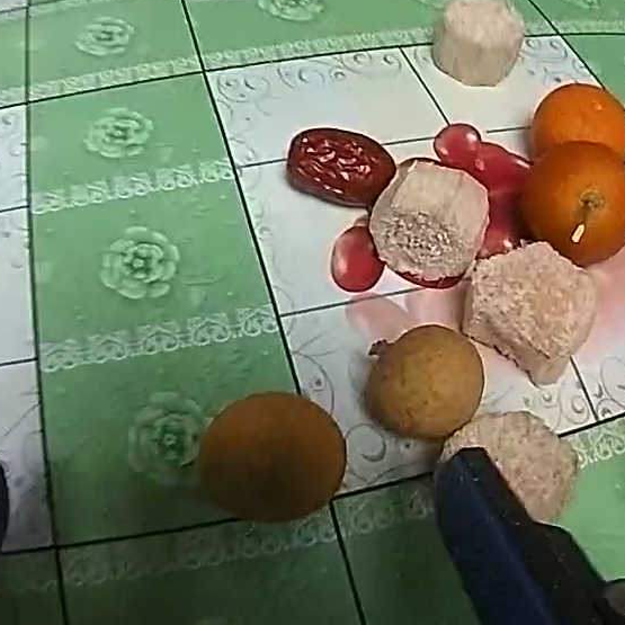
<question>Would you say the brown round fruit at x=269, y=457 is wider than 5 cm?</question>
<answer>No.</answer>
